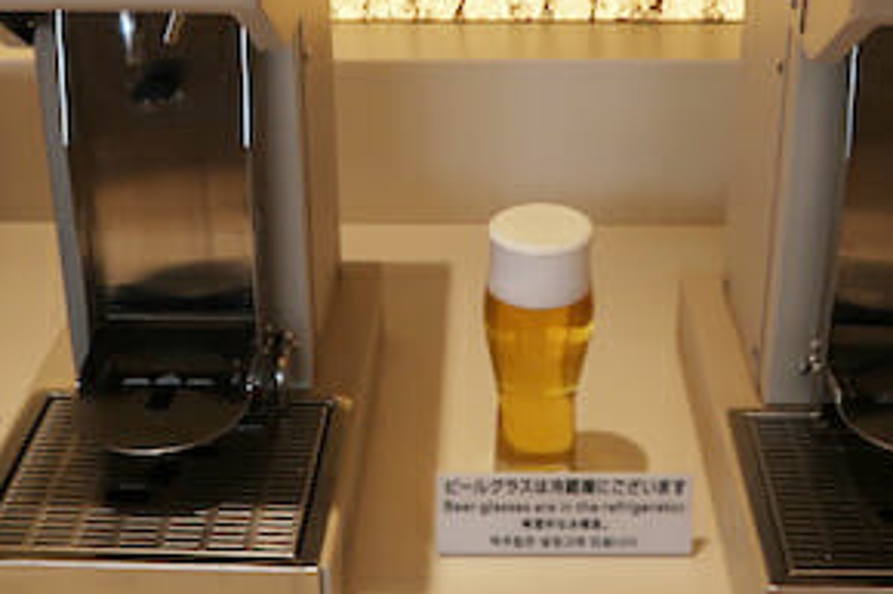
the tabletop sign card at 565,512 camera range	1.2 m
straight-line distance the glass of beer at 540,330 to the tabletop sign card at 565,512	0.1 m
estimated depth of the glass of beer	1.3 m
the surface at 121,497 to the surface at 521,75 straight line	0.5 m
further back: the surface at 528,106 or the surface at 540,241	the surface at 528,106
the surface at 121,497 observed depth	1.2 m
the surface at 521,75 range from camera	1.6 m
